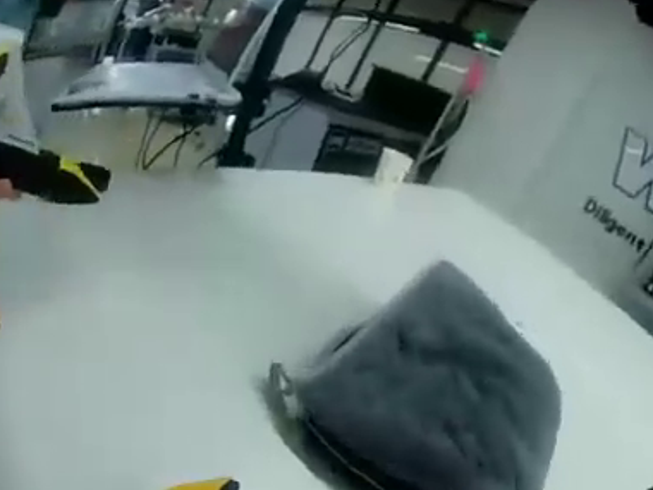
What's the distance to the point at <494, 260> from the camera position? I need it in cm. Depth: 64.9 cm.
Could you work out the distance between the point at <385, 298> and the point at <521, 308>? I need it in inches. 10.1 in or so.
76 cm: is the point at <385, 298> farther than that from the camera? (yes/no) no
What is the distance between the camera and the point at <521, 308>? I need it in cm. About 49.5 cm.
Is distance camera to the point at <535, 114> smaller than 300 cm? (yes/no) yes
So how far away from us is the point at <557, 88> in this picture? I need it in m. Estimated at 2.098 m.
